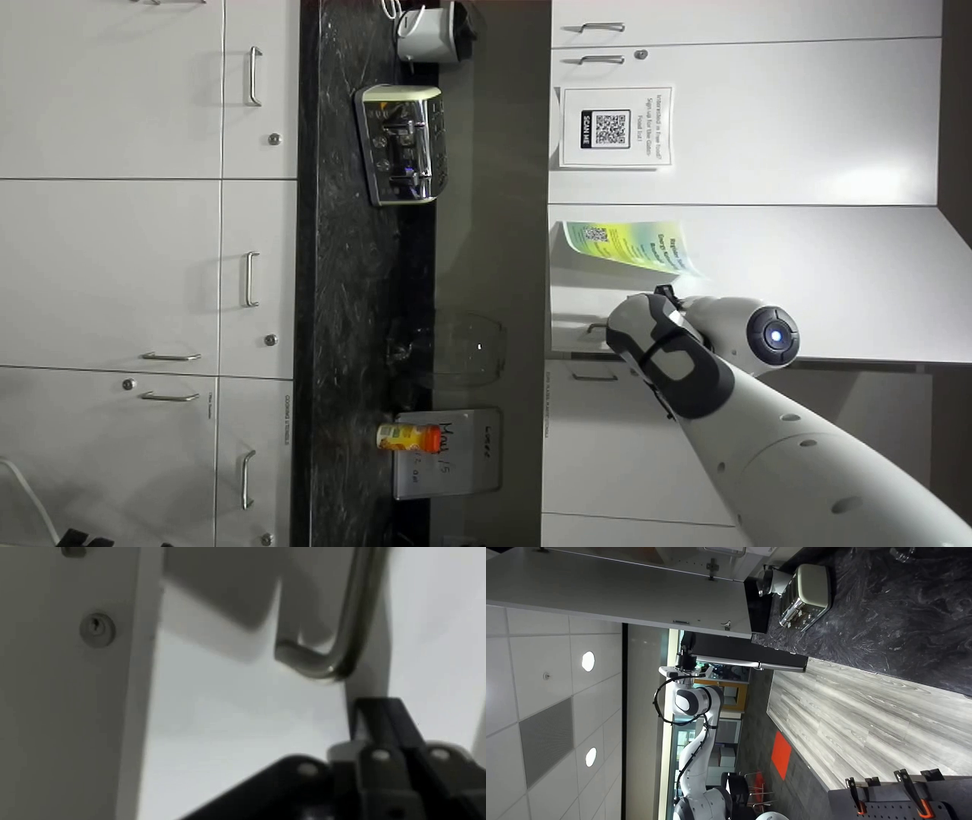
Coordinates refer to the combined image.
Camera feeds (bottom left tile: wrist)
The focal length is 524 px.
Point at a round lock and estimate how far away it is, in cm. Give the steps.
Location: (97, 631)
Opposite edges: (79, 629), (115, 629)
Size in pixels = 115 - 79 = 36 px
True size ≈ 2.5 cm
Distance from the camera = focal length × true size / size in pixels = 524 × 2.5 / 36 = 36.4 cm
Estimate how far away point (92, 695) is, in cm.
38.0
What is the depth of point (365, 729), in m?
0.15
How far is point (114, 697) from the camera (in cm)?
37.9
